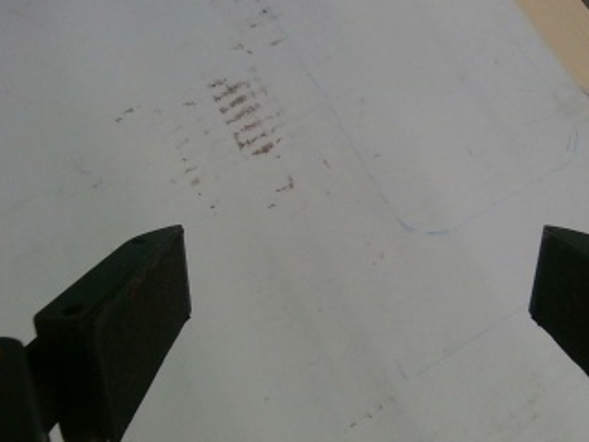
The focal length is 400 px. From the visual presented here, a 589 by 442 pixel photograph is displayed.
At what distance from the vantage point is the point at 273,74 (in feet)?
1.045

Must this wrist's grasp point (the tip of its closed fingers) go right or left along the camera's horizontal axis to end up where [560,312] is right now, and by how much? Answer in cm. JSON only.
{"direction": "right", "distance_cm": 4.3}

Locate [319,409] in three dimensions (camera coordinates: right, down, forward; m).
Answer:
(0.016, 0.121, 0.255)

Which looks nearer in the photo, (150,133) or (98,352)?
(98,352)

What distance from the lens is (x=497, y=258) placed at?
0.284 metres

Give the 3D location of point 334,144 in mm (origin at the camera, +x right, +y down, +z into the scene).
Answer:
(31, -58, 304)

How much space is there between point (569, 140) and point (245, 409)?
321 millimetres

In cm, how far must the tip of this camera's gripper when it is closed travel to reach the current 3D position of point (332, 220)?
17.7

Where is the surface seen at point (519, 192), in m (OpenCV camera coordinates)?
(0.175, -0.022, 0.298)

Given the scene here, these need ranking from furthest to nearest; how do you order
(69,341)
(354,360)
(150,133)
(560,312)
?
(150,133) → (354,360) → (560,312) → (69,341)

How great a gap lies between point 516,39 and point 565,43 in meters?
0.067

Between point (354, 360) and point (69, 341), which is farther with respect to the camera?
point (354, 360)

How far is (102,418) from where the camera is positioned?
0.066 m

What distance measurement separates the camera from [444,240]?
28.7 centimetres

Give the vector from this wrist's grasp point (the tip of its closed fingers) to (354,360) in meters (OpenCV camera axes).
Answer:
(0.024, 0.084, 0.152)

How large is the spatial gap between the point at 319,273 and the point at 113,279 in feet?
0.694

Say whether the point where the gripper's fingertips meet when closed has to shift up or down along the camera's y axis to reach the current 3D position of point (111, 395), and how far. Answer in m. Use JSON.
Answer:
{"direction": "down", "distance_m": 0.020}

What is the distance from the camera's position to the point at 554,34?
14.18 inches

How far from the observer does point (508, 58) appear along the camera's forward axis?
0.331 meters

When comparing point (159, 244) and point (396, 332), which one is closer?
point (159, 244)

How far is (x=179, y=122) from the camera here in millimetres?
305

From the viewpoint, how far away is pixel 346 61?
1.063 feet

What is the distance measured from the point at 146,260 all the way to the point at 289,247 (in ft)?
0.667

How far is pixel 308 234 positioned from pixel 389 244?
0.059 metres

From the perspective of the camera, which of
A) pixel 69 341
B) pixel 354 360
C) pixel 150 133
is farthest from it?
pixel 150 133

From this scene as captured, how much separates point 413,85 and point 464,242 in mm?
134

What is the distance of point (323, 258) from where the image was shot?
0.921ft
